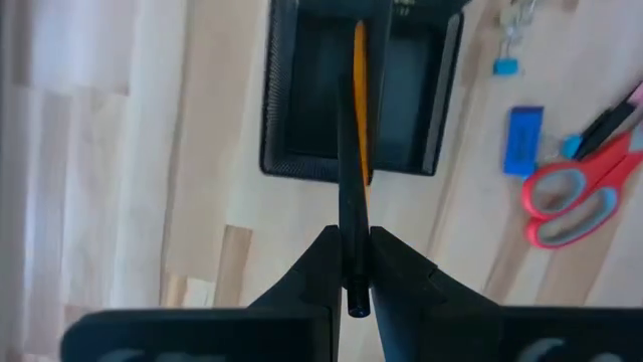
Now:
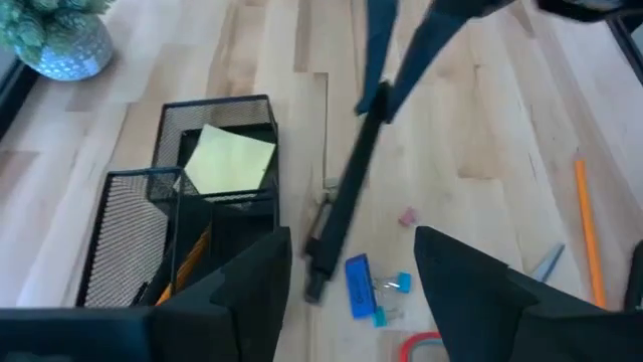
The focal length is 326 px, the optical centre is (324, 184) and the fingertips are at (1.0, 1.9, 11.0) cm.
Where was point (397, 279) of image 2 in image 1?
[566, 142]
